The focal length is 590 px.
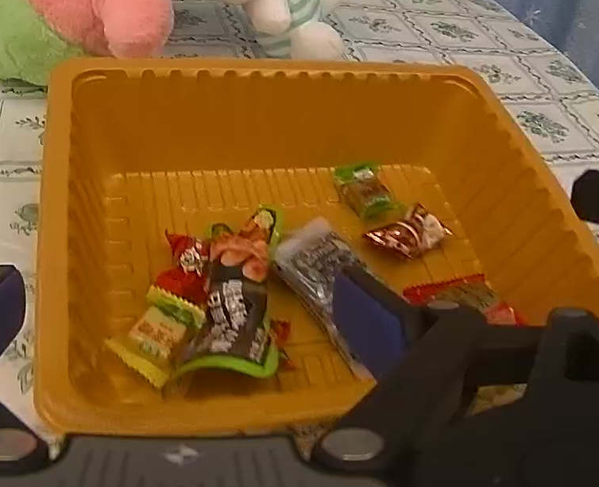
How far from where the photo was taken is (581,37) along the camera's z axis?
0.820 m

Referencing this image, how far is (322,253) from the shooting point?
0.305m

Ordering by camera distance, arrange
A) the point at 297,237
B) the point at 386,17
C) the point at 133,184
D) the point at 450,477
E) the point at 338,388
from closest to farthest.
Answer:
the point at 450,477, the point at 338,388, the point at 297,237, the point at 133,184, the point at 386,17

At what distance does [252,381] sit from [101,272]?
0.291ft

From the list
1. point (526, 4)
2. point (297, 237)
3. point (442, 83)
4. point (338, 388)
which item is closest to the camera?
point (338, 388)

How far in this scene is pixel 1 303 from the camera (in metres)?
0.114

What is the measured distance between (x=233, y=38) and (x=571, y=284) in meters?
0.349

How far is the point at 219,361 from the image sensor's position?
23.3 centimetres

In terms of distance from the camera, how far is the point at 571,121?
0.511 m

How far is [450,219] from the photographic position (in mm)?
378

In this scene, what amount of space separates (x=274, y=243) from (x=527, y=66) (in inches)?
16.32

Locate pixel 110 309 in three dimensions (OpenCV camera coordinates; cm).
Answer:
(-8.9, 3.3, 27.4)

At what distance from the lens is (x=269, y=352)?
24.3 cm

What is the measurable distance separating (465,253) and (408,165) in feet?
0.253

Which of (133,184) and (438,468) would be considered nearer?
(438,468)

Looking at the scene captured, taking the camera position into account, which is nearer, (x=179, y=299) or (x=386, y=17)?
(x=179, y=299)

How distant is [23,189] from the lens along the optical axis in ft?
1.037

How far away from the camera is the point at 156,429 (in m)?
0.184

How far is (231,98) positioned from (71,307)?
171mm

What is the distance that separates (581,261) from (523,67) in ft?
1.136

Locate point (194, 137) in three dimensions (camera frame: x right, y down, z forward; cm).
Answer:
(-6.1, -6.2, 33.9)

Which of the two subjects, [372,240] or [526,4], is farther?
[526,4]

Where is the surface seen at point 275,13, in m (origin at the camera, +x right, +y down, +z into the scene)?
(-0.015, -0.172, 0.424)
